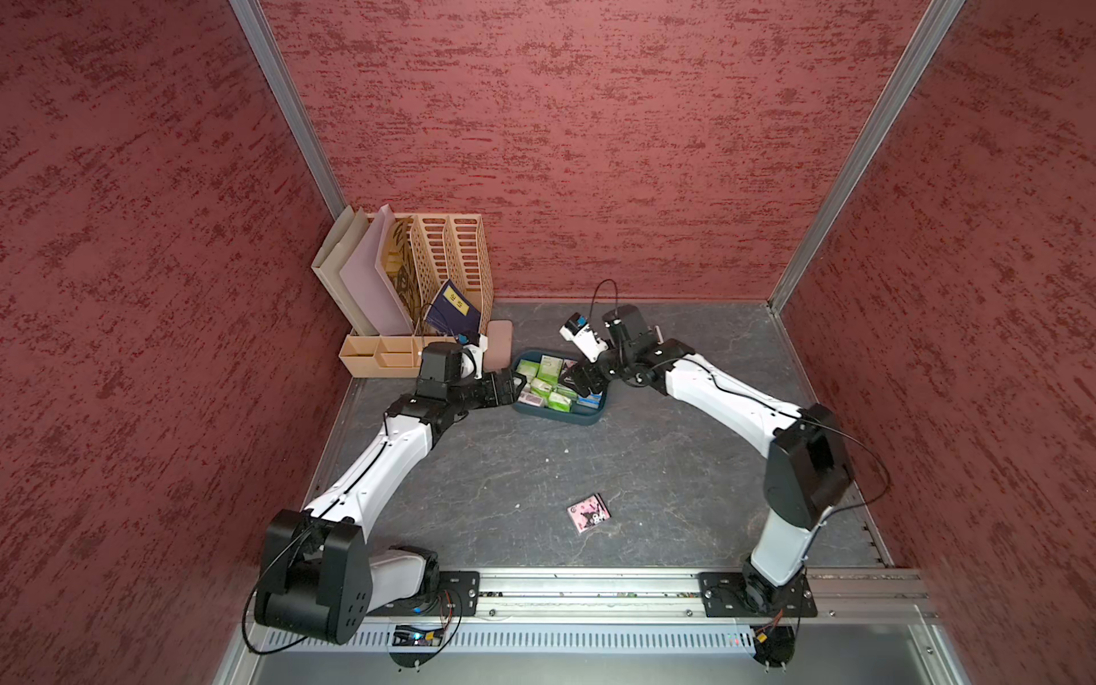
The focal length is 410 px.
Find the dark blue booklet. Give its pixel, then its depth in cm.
(453, 311), 107.9 cm
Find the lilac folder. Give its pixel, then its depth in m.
(361, 275), 0.926 m
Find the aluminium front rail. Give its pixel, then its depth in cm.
(878, 597), 76.5 cm
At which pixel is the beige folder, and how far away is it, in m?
(343, 234), 0.937 m
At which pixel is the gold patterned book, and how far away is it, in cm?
(396, 264), 100.5 cm
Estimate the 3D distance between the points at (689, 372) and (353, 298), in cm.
74.2
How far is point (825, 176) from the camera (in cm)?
97.2
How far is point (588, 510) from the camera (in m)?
0.83
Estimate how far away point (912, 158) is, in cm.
80.2
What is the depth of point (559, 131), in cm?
88.1
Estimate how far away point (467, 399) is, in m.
0.72
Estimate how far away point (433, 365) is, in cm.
65.0
